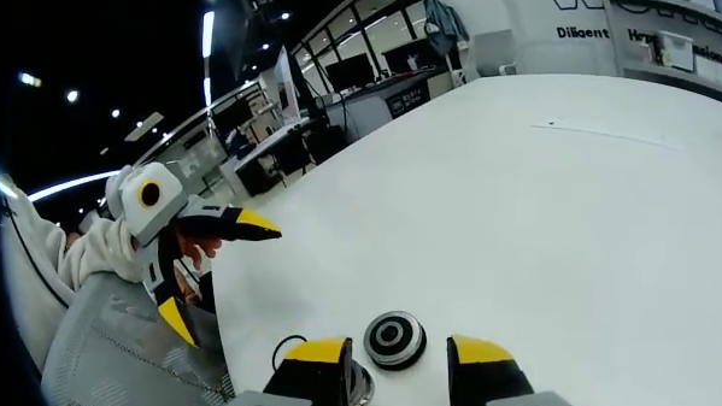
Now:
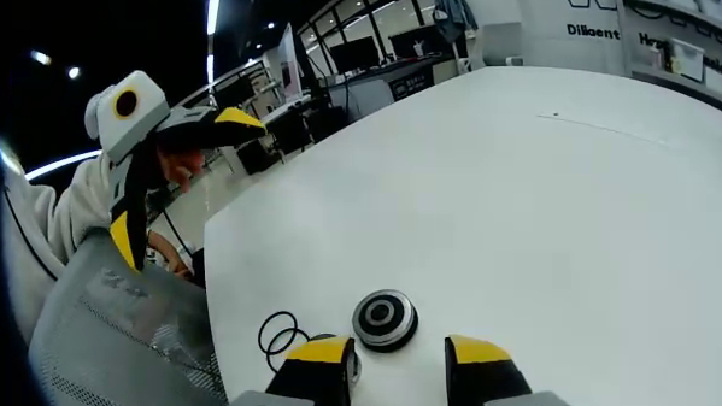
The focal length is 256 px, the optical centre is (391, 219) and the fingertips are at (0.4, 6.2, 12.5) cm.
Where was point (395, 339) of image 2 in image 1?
[405, 358]
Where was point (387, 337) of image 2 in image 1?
[397, 357]
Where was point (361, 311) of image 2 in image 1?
[371, 332]
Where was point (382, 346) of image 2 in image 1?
[393, 365]
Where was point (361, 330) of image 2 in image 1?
[371, 350]
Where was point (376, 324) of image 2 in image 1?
[386, 345]
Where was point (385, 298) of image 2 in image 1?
[394, 319]
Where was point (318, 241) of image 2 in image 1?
[325, 264]
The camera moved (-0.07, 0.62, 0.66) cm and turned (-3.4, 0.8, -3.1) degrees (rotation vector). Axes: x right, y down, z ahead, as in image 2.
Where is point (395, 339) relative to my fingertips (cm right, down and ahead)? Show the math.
In image 1: (405, 358)
Lens distortion: too large to triangulate
Estimated depth ≈ 14.7 cm
Right of the camera ≈ 0.3 cm
Down from the camera ≈ 7.4 cm
Offset = (right, down, depth) - fingertips = (0.3, 7.4, 14.7) - (0.4, 6.2, 12.5) = (-0.1, 1.2, 2.2) cm
Would closing now pinch that exact spot? no
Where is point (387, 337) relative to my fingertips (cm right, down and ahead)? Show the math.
In image 1: (397, 357)
Lens distortion: too large to triangulate
Estimated depth ≈ 14.7 cm
Right of the camera ≈ -0.3 cm
Down from the camera ≈ 7.4 cm
Offset = (right, down, depth) - fingertips = (-0.3, 7.4, 14.7) - (0.4, 6.2, 12.5) = (-0.7, 1.2, 2.2) cm
Would closing now pinch that exact spot? no
